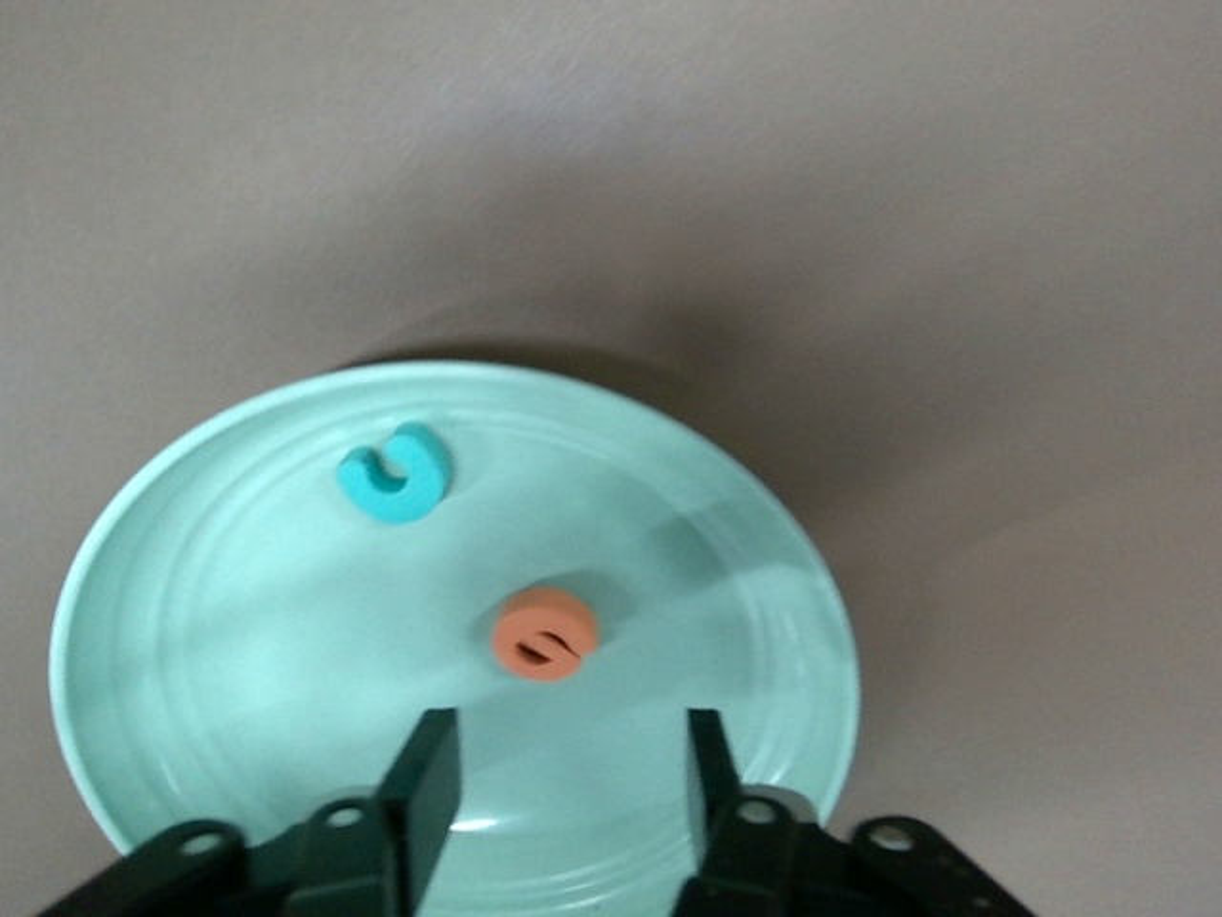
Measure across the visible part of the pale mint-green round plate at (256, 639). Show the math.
Physical size ≈ 18.6 cm
Edges: (52, 638), (850, 638)
Size in pixels = 850 - 52 = 798 px
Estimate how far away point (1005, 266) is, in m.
0.17
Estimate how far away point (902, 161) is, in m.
0.16
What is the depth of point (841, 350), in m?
0.18
